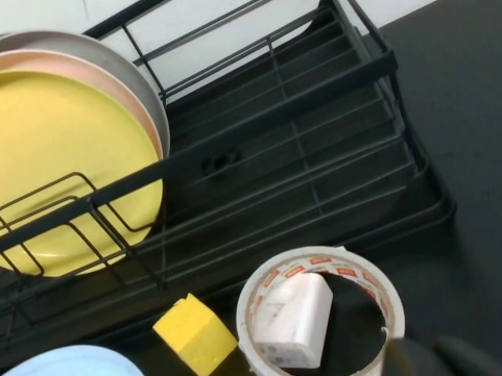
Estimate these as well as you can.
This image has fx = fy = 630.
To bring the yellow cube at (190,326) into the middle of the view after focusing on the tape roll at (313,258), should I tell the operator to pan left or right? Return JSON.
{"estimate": "left"}
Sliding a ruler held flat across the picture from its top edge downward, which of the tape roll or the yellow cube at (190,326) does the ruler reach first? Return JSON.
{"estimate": "the tape roll"}
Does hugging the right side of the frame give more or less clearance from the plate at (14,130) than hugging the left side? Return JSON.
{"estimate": "more"}
